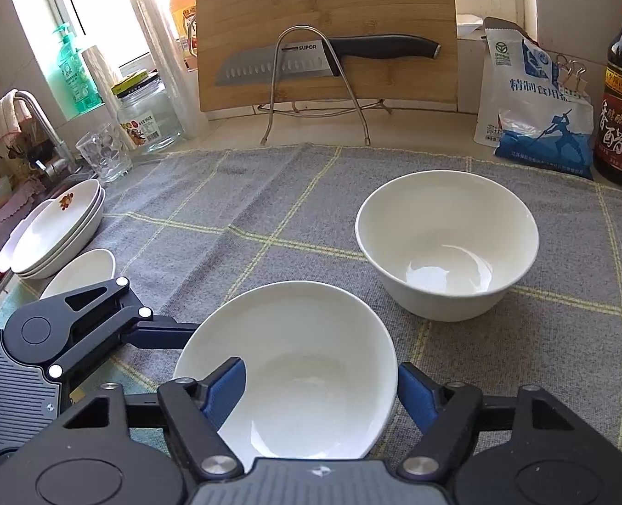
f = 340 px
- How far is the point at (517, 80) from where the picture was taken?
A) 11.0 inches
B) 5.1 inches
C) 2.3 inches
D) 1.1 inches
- A) 11.0 inches
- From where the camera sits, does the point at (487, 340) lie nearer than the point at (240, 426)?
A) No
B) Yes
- A) No
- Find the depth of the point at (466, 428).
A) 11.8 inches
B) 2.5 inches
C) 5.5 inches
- B) 2.5 inches
